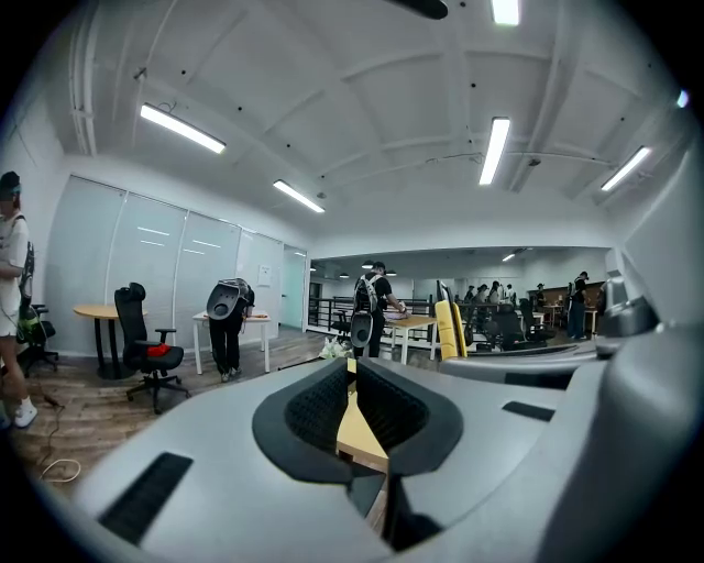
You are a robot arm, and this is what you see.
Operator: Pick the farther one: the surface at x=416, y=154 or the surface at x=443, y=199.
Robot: The surface at x=443, y=199.
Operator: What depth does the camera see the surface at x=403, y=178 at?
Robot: 10.2 feet.
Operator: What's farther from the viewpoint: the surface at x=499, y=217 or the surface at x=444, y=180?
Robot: The surface at x=444, y=180.
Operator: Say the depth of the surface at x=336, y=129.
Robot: 6.9 feet.
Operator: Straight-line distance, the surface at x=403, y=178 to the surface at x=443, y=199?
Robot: 3.2 feet.
